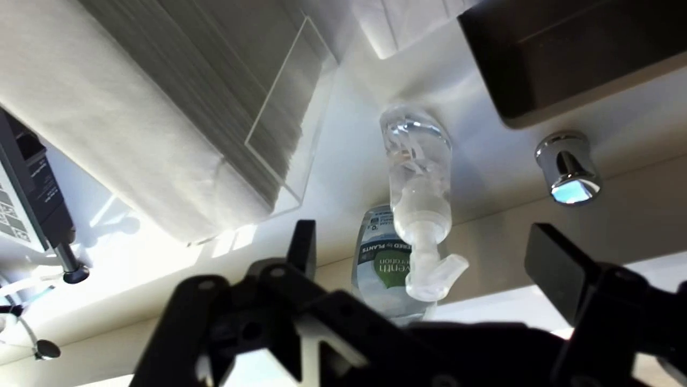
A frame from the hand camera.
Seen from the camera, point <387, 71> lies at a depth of 0.344 m.
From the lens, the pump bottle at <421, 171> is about 0.316 m away.
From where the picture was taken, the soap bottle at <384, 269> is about 0.386 m away.
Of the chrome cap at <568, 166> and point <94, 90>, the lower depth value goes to point <94, 90>.
